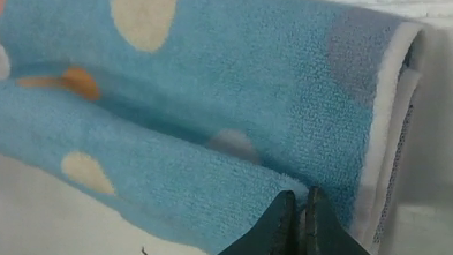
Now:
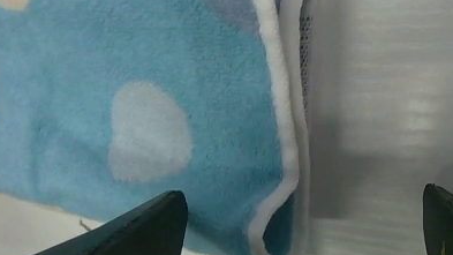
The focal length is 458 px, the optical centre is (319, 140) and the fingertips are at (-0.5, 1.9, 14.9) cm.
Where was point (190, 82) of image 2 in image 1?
[278, 139]
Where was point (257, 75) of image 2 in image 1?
[355, 141]
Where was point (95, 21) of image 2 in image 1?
[213, 70]
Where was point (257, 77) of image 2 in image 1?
[354, 143]
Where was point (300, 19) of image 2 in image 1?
[409, 104]
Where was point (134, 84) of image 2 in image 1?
[228, 132]
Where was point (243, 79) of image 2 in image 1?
[338, 142]
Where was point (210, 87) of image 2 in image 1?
[298, 145]
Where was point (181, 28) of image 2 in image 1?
[292, 87]
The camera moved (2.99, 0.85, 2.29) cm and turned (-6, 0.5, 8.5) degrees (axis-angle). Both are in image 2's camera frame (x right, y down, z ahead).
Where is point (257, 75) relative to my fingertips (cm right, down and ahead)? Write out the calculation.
In image 1: (355, 141)
Lens distortion: small
With the camera's turn undone = (355, 141) rotated by (6, -0.5, -8.5) degrees = (347, 88)
Disparity in x = 347 - 257 = 90 px
Pixels from centre = 347 - 319 = 28 px
Depth = (focal length × move right - pixels from centre × move ahead) / disparity = (458 × 2.99 - 28 × 2.29) / 90 = (1369.42 - 64.12) / 90 = 1305.3 / 90 = 14.5 cm
Right of the camera = (x - centre x) × depth / focal length = (257 - 319) × 14.5 / 458 = -2.0 cm
Down from the camera = (y - centre y) × depth / focal length = (75 - 140) × 14.5 / 458 = -2.1 cm
From the fingertips = (right, down, depth) - fingertips = (-2.0, -2.1, 14.5) - (-0.5, 1.9, 14.9) = (-1.5, -4.0, -0.4) cm
If I closed now, would that point be between the fingertips? no
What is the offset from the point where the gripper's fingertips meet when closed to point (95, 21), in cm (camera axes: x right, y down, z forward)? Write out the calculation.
In image 1: (213, 70)
Lens distortion: small
With the camera's turn undone = (213, 70) rotated by (6, -0.5, -8.5) degrees = (194, 37)
Disparity in x = 194 - 95 = 99 px
Pixels from centre = 194 - 319 = -125 px
Depth = (focal length × move right - pixels from centre × move ahead) / disparity = (458 × 2.99 - (-125) × 2.29) / 99 = (1369.42 - (-286.25)) / 99 = 1655.67 / 99 = 16.7 cm
Right of the camera = (x - centre x) × depth / focal length = (95 - 319) × 16.7 / 458 = -8.2 cm
Down from the camera = (y - centre y) × depth / focal length = (21 - 140) × 16.7 / 458 = -4.3 cm
From the fingertips = (right, down, depth) - fingertips = (-8.2, -4.3, 16.7) - (-0.5, 1.9, 14.9) = (-7.7, -6.2, 1.8) cm
If I closed now, would that point be between the fingertips? no
